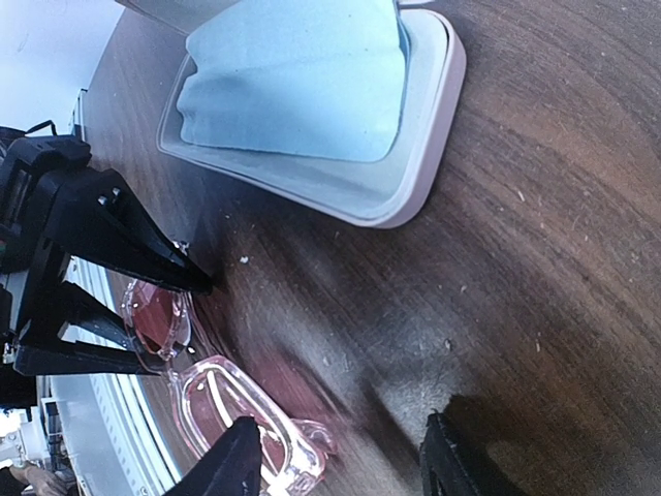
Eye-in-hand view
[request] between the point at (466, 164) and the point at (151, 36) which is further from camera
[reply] The point at (151, 36)
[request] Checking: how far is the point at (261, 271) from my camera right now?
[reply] 5.5 inches
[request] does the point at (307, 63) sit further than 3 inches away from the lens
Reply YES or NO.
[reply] YES
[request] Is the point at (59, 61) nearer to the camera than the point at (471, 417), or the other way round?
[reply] The point at (471, 417)
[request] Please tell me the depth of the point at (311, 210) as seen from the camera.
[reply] 5.0 inches
